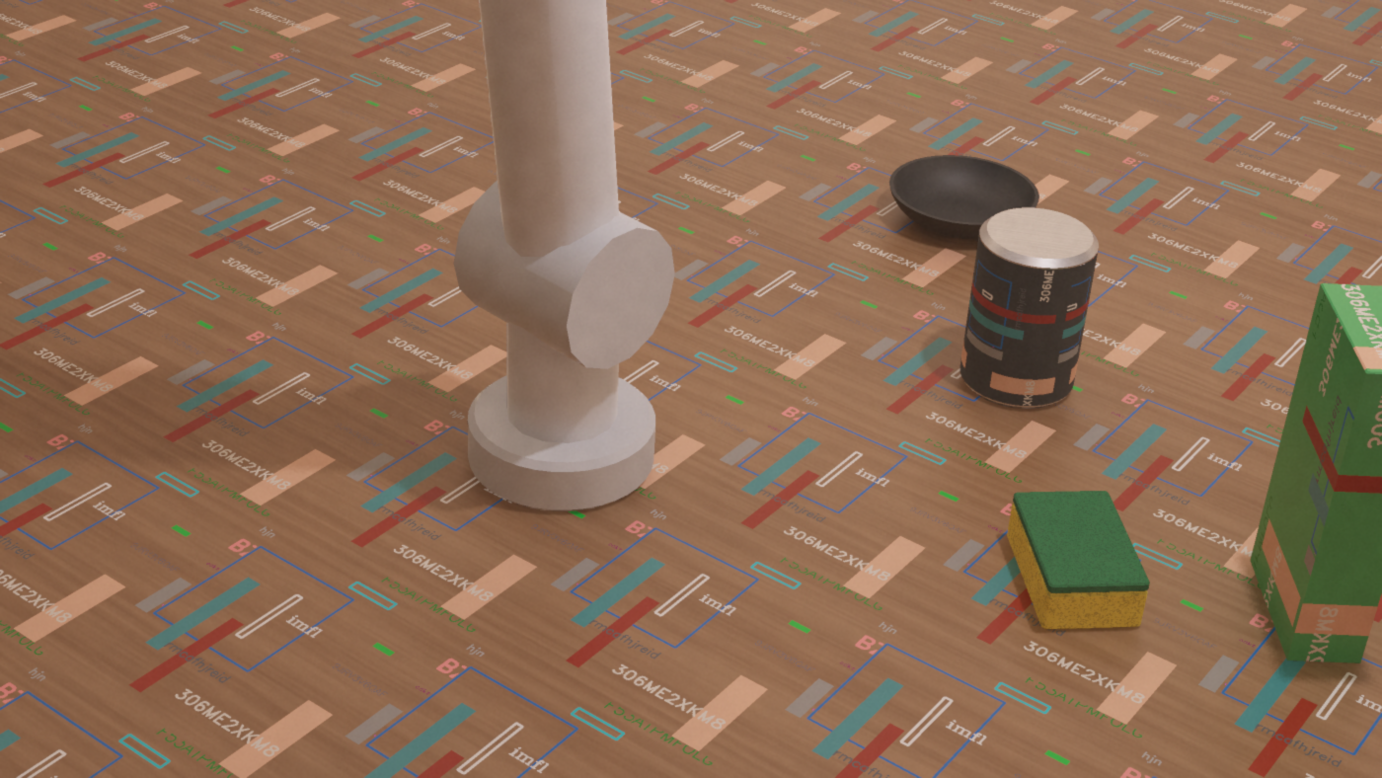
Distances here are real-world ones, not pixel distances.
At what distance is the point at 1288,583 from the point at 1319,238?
0.48 m

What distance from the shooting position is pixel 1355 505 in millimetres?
1026

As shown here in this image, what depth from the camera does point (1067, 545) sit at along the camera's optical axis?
3.635 ft

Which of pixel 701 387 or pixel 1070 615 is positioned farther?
pixel 701 387

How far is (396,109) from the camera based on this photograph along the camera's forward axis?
160.3 centimetres

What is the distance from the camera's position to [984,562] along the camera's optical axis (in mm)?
1144

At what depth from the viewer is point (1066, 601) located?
1084 millimetres

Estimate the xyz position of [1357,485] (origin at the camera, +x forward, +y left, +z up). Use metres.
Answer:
(1.019, -0.339, -0.049)

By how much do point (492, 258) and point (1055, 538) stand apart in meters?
0.35

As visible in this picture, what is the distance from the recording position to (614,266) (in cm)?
109.3

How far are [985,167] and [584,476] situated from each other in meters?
0.51

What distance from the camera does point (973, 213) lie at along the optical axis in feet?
4.89

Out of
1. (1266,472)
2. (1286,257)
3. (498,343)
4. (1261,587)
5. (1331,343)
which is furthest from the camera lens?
(1286,257)

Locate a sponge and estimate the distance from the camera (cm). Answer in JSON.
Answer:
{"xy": [1077, 560], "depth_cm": 109.7}

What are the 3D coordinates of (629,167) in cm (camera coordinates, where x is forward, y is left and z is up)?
(153.7, 4.7, 17.0)

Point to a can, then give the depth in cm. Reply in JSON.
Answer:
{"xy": [1028, 307], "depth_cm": 123.5}

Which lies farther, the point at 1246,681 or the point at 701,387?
the point at 701,387

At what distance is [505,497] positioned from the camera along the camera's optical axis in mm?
1165

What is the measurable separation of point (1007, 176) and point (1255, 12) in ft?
1.63
